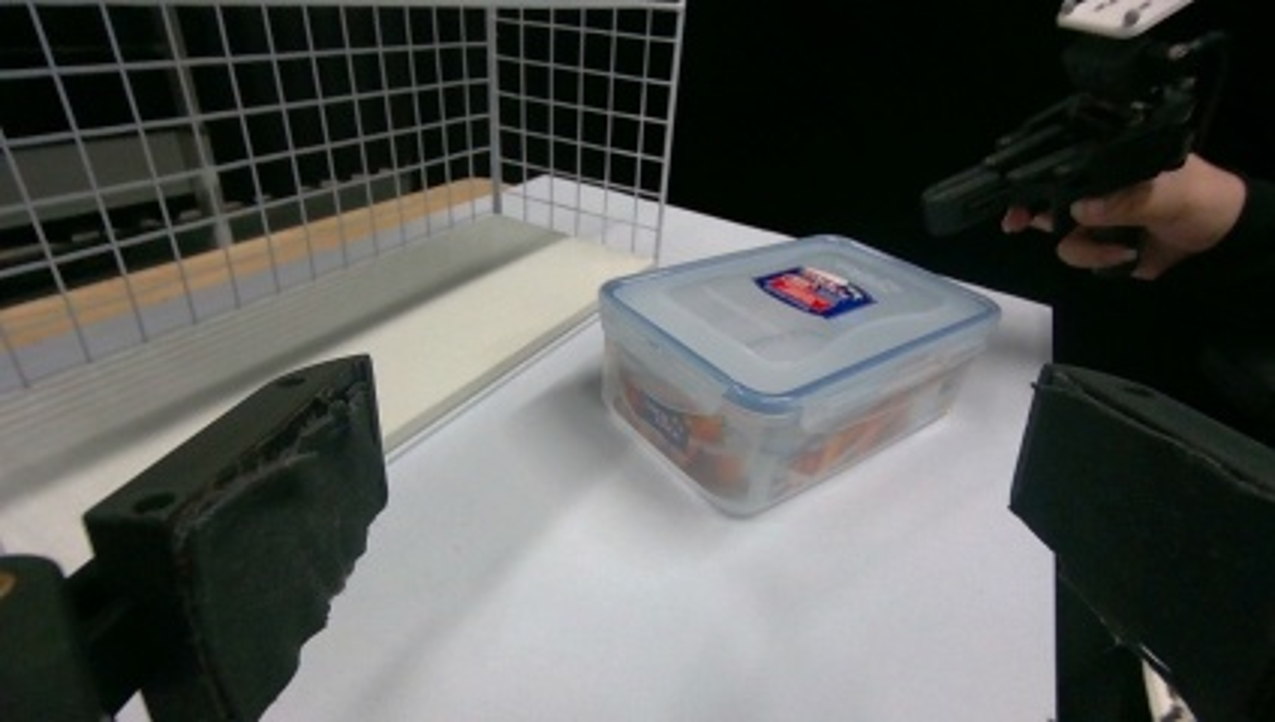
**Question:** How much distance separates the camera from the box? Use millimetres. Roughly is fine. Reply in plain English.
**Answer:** Estimated at 276 millimeters.

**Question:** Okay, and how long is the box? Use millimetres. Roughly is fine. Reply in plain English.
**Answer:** Estimated 198 millimeters.

